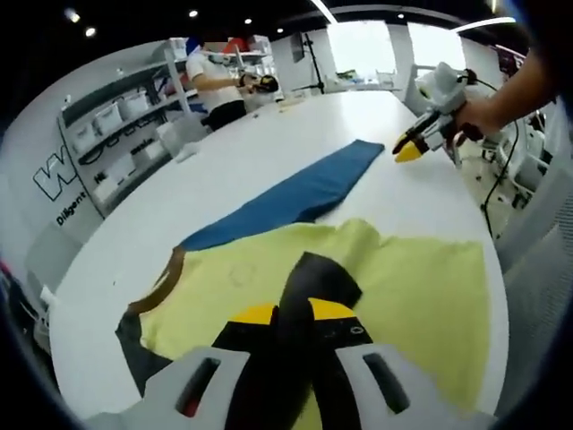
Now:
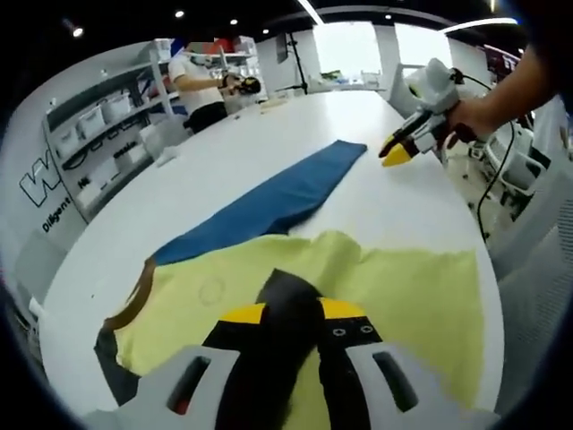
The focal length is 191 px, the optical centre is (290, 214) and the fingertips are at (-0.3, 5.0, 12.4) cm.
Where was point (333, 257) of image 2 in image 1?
[356, 243]
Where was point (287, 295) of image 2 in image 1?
[316, 275]
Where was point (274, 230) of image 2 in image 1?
[302, 219]
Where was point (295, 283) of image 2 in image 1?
[324, 264]
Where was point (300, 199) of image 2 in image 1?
[324, 192]
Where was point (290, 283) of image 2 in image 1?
[319, 265]
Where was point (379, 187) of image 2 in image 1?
[395, 183]
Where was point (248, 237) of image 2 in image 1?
[277, 226]
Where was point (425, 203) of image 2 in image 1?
[436, 198]
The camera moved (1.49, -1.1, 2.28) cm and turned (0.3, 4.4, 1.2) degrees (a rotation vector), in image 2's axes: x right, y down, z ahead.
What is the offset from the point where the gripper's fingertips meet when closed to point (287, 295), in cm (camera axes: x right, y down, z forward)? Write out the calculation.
Match in image 1: (316, 275)
Lens distortion: too large to triangulate
Estimated depth ≈ 12.4 cm
Right of the camera ≈ -0.2 cm
Down from the camera ≈ 5.6 cm
From the fingertips = (right, down, depth) - fingertips = (-0.2, 5.6, 12.4) - (-0.3, 5.0, 12.4) = (0.1, 0.6, 0.0) cm
Would the fingertips close on that exact spot? yes
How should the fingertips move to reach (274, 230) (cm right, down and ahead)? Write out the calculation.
Match in image 1: (302, 219)
Lens distortion: small
With the camera's turn undone = (302, 219) rotated by (-0.3, -4.4, -1.2) degrees = (287, 220)
Disparity in x = 287 - 274 = 13 px
Pixels from centre = 287 - 290 = -3 px
Depth = (focal length · move right - pixels from centre · move ahead) / disparity = (191 · 1.49 - (-3) · 2.28) / 13 = (284.59 - (-6.84)) / 13 = 291.43 / 13 = 22.4 cm
Right of the camera = (x - centre x) · depth / focal length = (274 - 290) · 22.4 / 191 = -1.9 cm
Down from the camera = (y - centre y) · depth / focal length = (230 - 214) · 22.4 / 191 = 1.9 cm
From the fingertips = (right, down, depth) - fingertips = (-1.9, 1.9, 22.4) - (-0.3, 5.0, 12.4) = (-1.6, -3.1, 10.0) cm
Would the fingertips close on that exact spot? no
